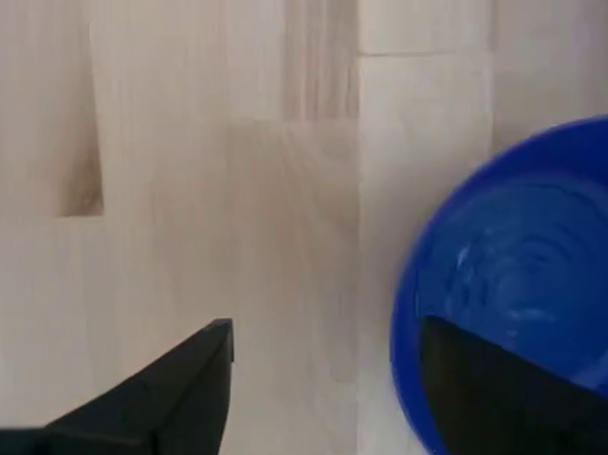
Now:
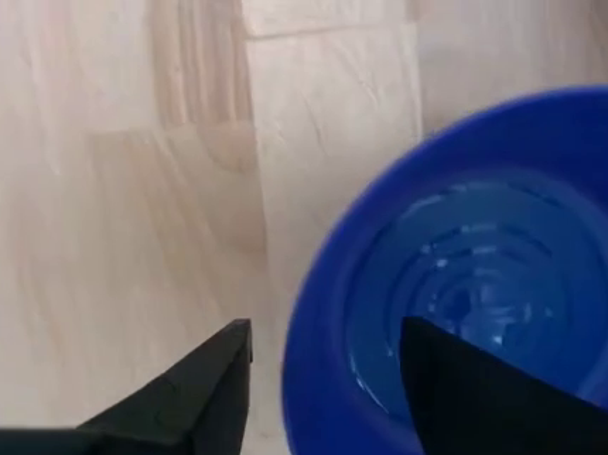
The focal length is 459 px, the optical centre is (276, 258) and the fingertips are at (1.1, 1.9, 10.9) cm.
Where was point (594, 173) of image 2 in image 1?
out of view
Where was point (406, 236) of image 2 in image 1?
[474, 231]
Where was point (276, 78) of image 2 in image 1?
[380, 89]
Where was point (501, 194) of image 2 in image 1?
[550, 192]
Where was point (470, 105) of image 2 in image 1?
[531, 122]
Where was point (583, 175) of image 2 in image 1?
out of view
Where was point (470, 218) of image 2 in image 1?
[525, 217]
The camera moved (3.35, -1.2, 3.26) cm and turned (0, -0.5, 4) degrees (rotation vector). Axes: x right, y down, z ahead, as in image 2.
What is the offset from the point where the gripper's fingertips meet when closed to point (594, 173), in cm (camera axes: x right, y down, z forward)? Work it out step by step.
In image 1: out of view, so can't triangulate
Depth by eye ≈ 11.3 cm
Right of the camera = (x - centre x) · depth / focal length = (594 - 276) · 11.3 / 459 = 7.8 cm
Down from the camera = (y - centre y) · depth / focal length = (173 - 258) · 11.3 / 459 = -2.1 cm
From the fingertips = (right, down, depth) - fingertips = (7.8, -2.1, 11.3) - (1.1, 1.9, 10.9) = (6.7, -4.0, 0.4) cm
Would closing now pinch that exact spot? no
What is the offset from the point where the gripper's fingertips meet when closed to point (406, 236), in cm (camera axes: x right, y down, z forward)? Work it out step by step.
In image 1: (474, 231)
Lens distortion: small
With the camera's turn undone = (474, 231) rotated by (0, 0.5, -4) degrees = (476, 217)
Parallax in x = 476 - 406 = 70 px
Pixels from centre = 476 - 276 = 200 px
Depth = (focal length · move right - pixels from centre · move ahead) / parallax = (459 · 3.35 - 200 · 3.26) / 70 = (1537.65 - 652) / 70 = 885.65 / 70 = 12.7 cm
Right of the camera = (x - centre x) · depth / focal length = (406 - 276) · 12.7 / 459 = 3.6 cm
Down from the camera = (y - centre y) · depth / focal length = (236 - 258) · 12.7 / 459 = -0.6 cm
From the fingertips = (right, down, depth) - fingertips = (3.6, -0.6, 12.7) - (1.1, 1.9, 10.9) = (2.5, -2.5, 1.8) cm
Would closing now pinch that exact spot? no
